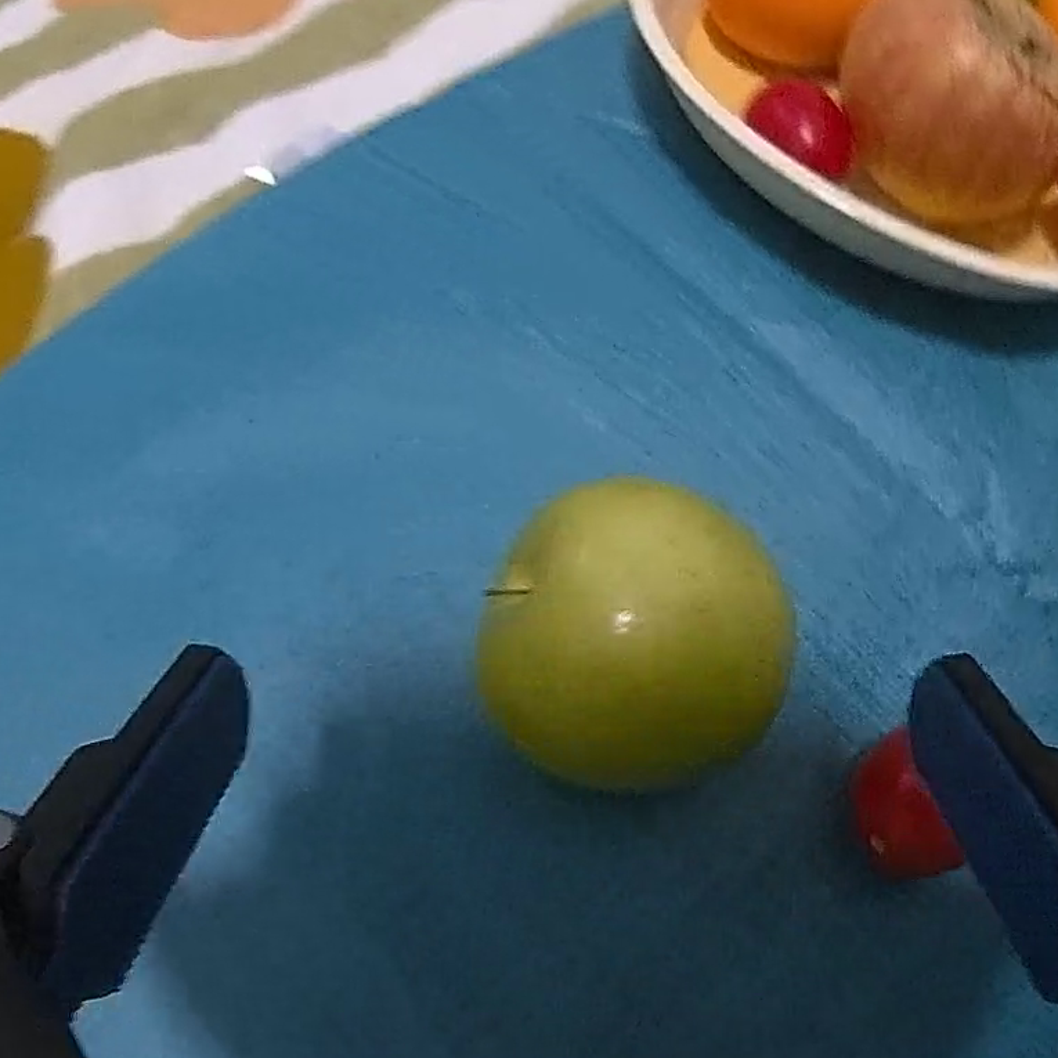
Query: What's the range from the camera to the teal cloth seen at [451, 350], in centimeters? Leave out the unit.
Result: 20.2
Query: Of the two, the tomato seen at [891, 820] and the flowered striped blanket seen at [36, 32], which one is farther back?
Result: flowered striped blanket
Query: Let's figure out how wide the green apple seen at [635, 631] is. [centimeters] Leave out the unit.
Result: 5.2
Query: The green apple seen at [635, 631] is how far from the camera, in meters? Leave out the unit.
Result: 0.124
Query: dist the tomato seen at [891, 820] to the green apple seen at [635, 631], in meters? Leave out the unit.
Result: 0.066
